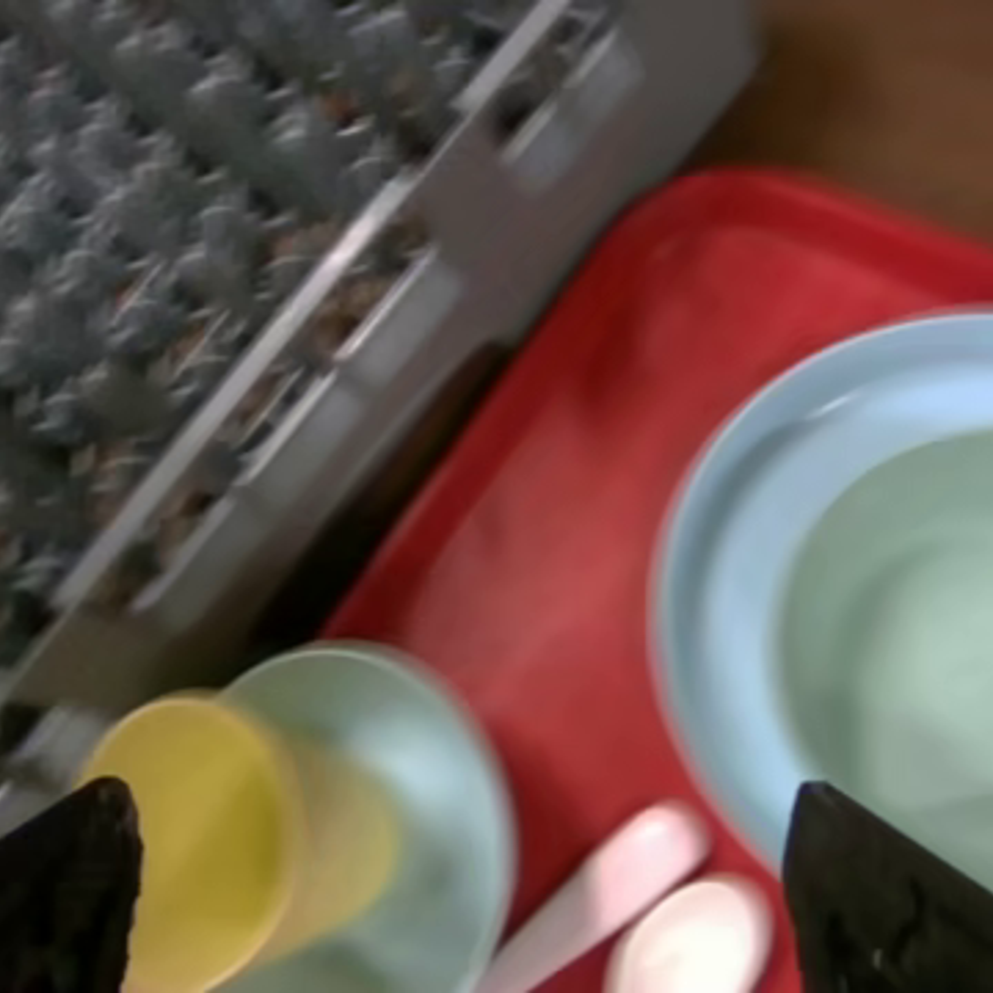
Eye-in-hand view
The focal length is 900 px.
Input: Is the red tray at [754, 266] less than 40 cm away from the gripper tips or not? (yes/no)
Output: yes
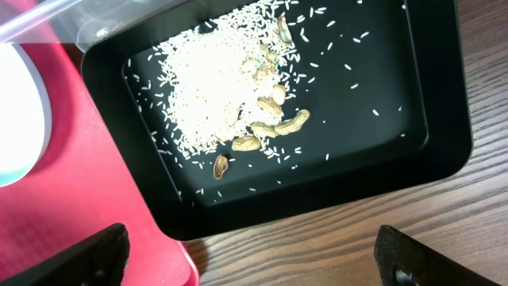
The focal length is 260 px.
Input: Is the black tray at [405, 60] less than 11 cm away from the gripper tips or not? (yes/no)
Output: no
